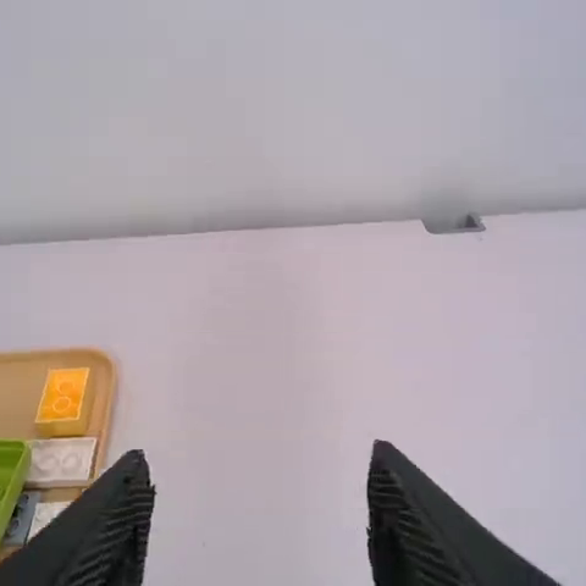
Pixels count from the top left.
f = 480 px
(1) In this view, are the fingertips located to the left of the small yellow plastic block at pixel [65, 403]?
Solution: no
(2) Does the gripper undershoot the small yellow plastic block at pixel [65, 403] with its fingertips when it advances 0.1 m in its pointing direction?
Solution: yes
